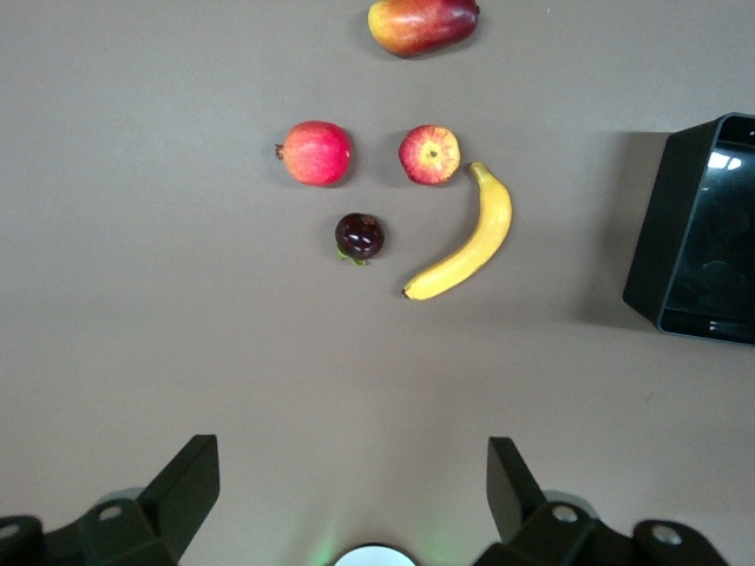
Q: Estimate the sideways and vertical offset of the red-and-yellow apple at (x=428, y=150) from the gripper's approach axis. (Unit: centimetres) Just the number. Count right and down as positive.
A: (6.3, -18.6)
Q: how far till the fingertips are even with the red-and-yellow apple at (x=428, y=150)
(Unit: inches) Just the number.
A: 14.5
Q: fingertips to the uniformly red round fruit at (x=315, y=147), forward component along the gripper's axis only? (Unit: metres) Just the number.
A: 0.367
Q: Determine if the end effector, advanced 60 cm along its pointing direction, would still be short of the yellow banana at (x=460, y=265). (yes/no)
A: no
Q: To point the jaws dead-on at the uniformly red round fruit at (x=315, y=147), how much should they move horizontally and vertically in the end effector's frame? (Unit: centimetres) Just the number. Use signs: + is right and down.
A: (-6.4, -18.9)
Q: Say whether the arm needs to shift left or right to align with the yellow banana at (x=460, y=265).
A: right
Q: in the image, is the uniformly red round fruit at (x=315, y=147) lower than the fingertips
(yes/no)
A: no
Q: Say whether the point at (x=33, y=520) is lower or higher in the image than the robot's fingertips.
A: lower
